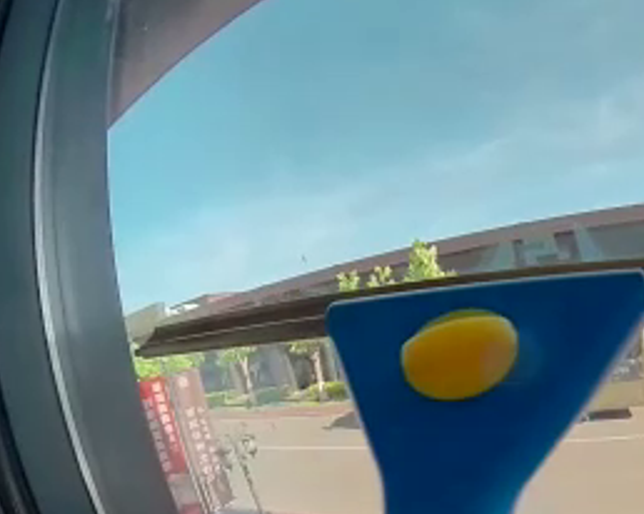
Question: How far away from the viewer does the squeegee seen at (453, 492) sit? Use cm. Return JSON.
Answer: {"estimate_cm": 7.6}

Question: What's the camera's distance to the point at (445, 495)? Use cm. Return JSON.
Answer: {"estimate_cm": 7.7}

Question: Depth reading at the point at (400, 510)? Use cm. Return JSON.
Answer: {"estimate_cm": 7.8}

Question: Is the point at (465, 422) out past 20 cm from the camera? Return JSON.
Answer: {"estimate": false}

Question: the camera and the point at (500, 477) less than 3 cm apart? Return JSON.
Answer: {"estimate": false}

